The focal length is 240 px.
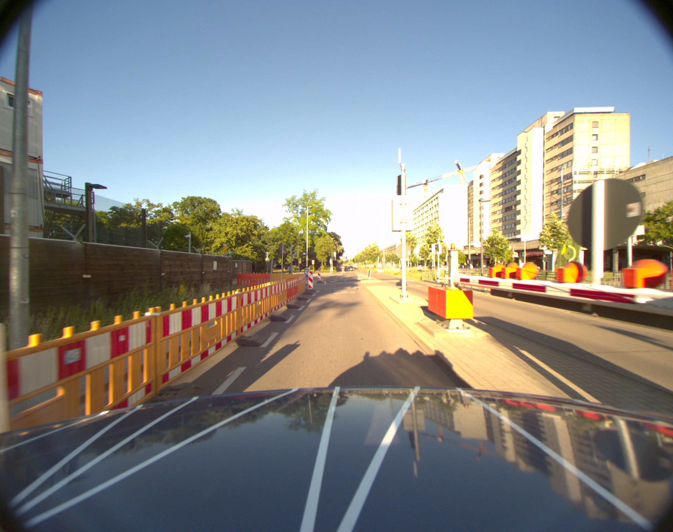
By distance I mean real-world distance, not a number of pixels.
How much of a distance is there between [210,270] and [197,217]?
245ft

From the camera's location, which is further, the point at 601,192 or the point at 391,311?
the point at 601,192

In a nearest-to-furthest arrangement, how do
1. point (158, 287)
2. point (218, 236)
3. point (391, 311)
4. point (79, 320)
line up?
point (79, 320) → point (391, 311) → point (158, 287) → point (218, 236)

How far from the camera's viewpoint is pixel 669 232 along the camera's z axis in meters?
30.8

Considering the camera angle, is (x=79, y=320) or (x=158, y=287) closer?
(x=79, y=320)

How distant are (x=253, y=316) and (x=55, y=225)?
1636cm

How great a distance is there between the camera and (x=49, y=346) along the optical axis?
4.58 meters

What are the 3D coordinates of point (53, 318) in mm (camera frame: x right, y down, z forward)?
(-6270, 1091, 5212)

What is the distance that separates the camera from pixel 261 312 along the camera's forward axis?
6.22 metres

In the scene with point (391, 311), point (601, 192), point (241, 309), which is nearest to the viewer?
point (241, 309)

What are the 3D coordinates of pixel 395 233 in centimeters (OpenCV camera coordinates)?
(218, -132, 899)

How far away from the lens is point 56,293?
5324mm

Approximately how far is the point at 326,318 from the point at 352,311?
133 cm

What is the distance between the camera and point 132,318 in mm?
6402

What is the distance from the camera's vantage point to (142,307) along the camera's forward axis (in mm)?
6908

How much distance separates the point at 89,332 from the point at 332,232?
68.9 metres

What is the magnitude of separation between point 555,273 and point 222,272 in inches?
1110

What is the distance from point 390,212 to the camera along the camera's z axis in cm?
923

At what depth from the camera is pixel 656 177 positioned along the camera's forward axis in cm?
4491

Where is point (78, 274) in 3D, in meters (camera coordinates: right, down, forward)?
(-6.33, 0.15, 5.76)

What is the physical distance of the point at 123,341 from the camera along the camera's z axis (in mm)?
2338

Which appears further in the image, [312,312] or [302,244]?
[302,244]

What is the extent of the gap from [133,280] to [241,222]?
76.9 feet
